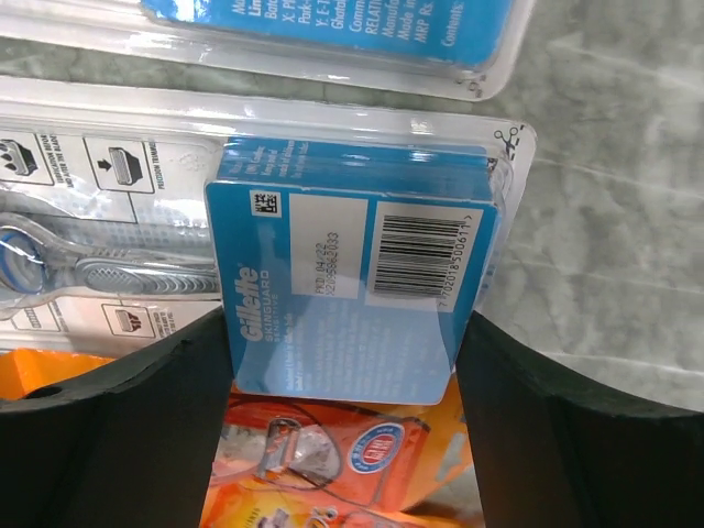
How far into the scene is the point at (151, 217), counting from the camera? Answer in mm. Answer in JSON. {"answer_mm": 133}
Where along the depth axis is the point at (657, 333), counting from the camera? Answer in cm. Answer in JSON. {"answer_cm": 17.0}
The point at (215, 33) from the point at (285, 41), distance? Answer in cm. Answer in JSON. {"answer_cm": 1.7}
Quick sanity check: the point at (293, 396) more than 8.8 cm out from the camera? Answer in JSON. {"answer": true}
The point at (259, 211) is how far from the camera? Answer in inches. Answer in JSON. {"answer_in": 4.0}
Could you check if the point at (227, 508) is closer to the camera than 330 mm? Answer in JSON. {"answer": true}
